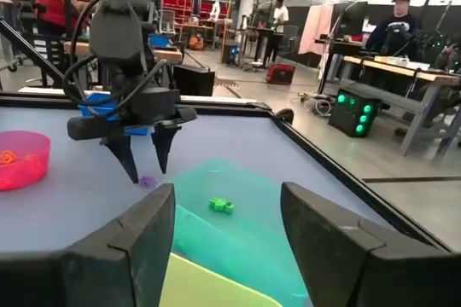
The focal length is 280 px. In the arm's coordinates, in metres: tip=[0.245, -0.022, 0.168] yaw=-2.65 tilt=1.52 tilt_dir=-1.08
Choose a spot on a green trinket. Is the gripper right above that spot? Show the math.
Green trinket: pixel (221, 205)
Going straight down, the gripper lands: below the image
Offset right in the image ~ 0.035 m
Offset up in the image ~ 0.229 m
Image right, in the arm's axes = (cos(yaw), sin(yaw)) = (cos(-2.65), sin(-2.65)) = (-0.882, -0.472)
Image up, in the arm's axes = (-sin(yaw), cos(yaw)) = (0.472, -0.882)
Move = offset right * image right + offset up * image up = 0.035 * (-0.882, -0.472) + 0.229 * (0.472, -0.882) = (0.077, -0.218) m
New position = tip + move = (0.245, -0.022) + (0.077, -0.218) = (0.322, -0.240) m
Distance to move = sqrt(0.077**2 + (-0.218)**2) = 0.231 m
Lined up (within 0.02 m)? 0.231 >= 0.02, so no
